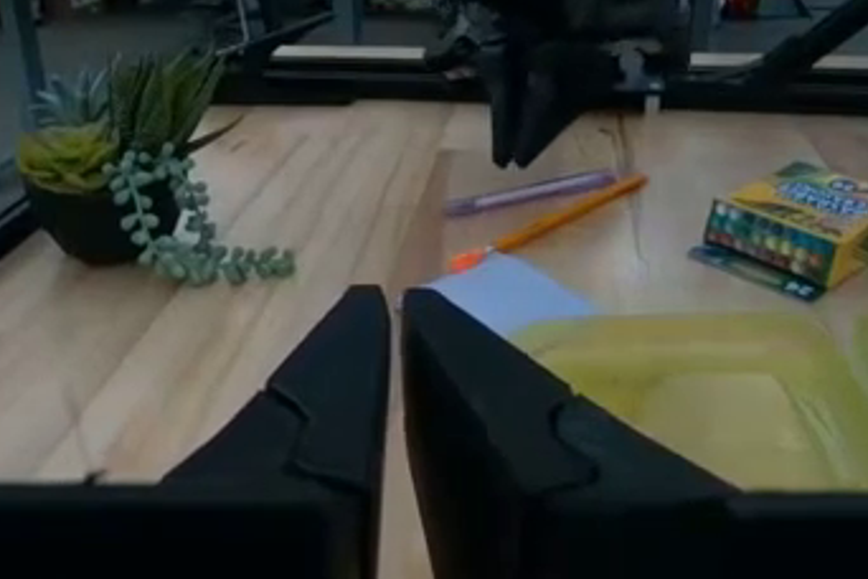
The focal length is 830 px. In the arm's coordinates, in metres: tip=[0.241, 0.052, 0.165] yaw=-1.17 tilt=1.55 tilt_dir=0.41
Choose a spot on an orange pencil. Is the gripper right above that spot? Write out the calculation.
Orange pencil: at (513, 242)
Spot straight below the gripper: below the picture
Error right in the picture ≈ 0.093 m
Error up in the picture ≈ 0.367 m
Picture right, in the arm's axes = (cos(yaw), sin(yaw)) = (cos(-1.17), sin(-1.17)) = (0.390, -0.921)
Picture up, in the arm's axes = (-sin(yaw), cos(yaw)) = (0.921, 0.390)
Move = error right × picture right + error up × picture up = 0.093 × (0.390, -0.921) + 0.367 × (0.921, 0.390) = (0.374, 0.057) m
Target = tip + move = (0.241, 0.052) + (0.374, 0.057) = (0.615, 0.109) m
Length of the move = √(0.374² + 0.057²) = 0.378 m
Lined up (within 0.02 m)? 0.378 ≥ 0.02, so no
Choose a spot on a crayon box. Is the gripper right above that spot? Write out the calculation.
Crayon box: at (813, 222)
Spot straight below the gripper: below the picture
Error right in the picture ≈ 0.245 m
Error up in the picture ≈ 0.317 m
Picture right, in the arm's axes = (cos(yaw), sin(yaw)) = (cos(-1.17), sin(-1.17)) = (0.390, -0.921)
Picture up, in the arm's axes = (-sin(yaw), cos(yaw)) = (0.921, 0.390)
Move = error right × picture right + error up × picture up = 0.245 × (0.390, -0.921) + 0.317 × (0.921, 0.390) = (0.388, -0.102) m
Target = tip + move = (0.241, 0.052) + (0.388, -0.102) = (0.629, -0.050) m
Length of the move = √(0.388² + (-0.102)²) = 0.401 m
Lined up (within 0.02 m)? 0.401 ≥ 0.02, so no
